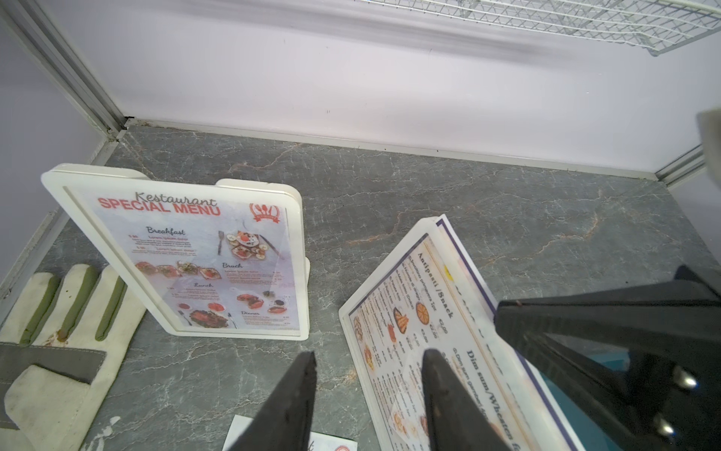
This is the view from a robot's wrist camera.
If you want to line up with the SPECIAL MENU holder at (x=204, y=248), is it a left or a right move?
left
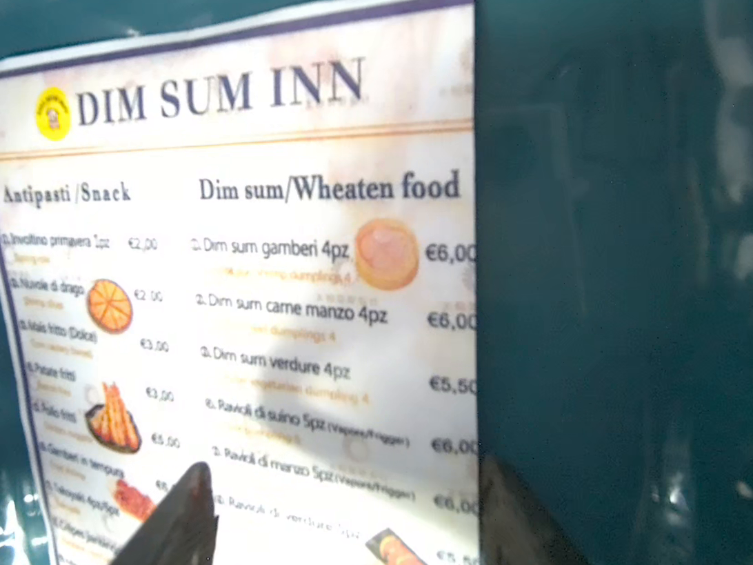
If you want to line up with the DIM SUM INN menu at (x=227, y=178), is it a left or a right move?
left
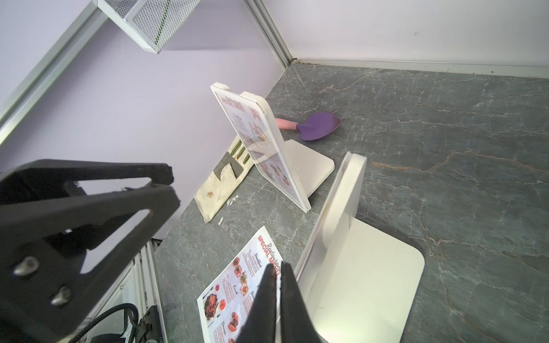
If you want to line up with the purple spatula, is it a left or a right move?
right
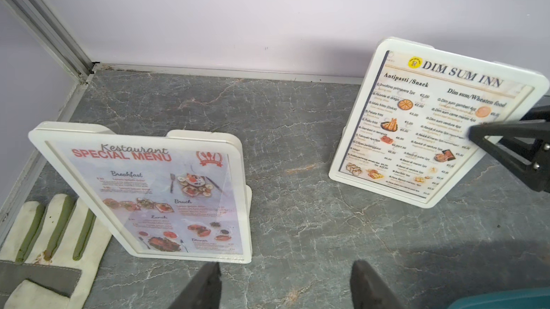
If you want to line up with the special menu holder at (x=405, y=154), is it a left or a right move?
right
